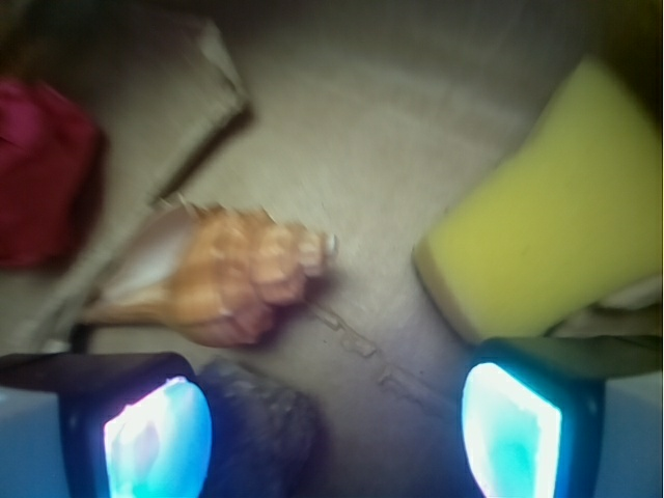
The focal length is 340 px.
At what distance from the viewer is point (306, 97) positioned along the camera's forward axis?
0.327 feet

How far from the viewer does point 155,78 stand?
10.7 centimetres

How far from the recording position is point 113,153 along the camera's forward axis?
105 mm

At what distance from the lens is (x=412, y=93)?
9.5cm

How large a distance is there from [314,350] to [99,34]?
131 millimetres

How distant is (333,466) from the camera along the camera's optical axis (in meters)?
0.08

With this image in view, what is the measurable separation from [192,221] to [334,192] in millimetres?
38

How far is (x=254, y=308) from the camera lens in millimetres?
65

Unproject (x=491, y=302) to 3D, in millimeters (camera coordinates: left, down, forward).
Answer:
(-31, 9, 60)

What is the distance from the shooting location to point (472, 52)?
0.288ft

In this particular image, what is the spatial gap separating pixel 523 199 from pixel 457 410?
5.2cm

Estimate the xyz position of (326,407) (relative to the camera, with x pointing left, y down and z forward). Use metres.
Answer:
(-0.003, 0.039, 0.085)

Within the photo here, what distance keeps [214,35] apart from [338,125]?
0.05 m

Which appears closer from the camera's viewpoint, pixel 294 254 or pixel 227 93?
pixel 294 254

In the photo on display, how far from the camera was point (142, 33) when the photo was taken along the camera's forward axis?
0.11 meters

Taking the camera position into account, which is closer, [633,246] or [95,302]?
[633,246]

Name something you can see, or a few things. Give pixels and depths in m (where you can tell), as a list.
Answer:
- yellow sponge (550, 227): 0.060 m
- rock (260, 435)
- tan spiral seashell (223, 276): 0.063 m

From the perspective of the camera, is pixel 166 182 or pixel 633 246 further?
pixel 166 182
